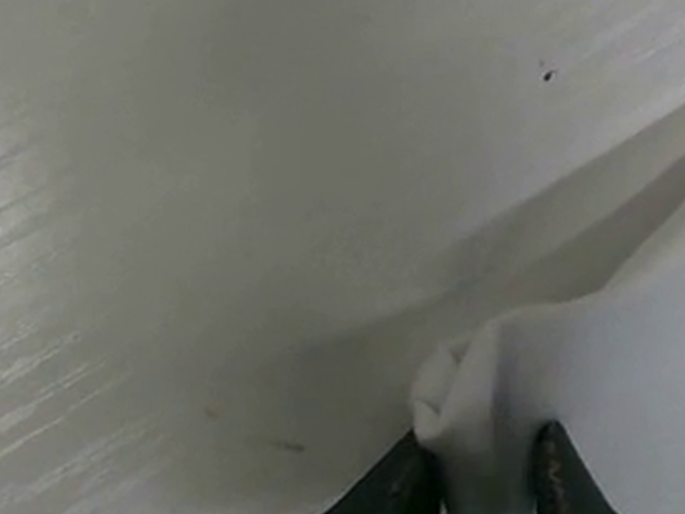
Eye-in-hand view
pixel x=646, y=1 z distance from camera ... 137mm.
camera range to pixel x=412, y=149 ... 138mm.
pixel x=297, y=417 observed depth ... 147mm.
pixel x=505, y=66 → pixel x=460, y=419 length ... 51mm.
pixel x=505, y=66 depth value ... 137mm.
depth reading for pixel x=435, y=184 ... 140mm.
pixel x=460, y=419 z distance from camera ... 144mm.
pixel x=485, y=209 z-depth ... 142mm.
